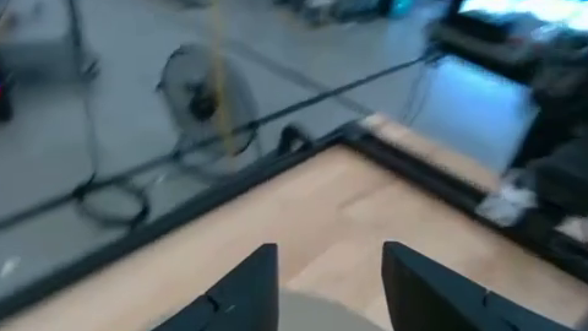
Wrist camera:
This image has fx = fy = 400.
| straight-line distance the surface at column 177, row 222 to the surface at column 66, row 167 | 1.7 m |
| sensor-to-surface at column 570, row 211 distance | 0.6 m |
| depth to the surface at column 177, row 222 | 0.5 m |
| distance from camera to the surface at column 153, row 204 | 1.8 m |
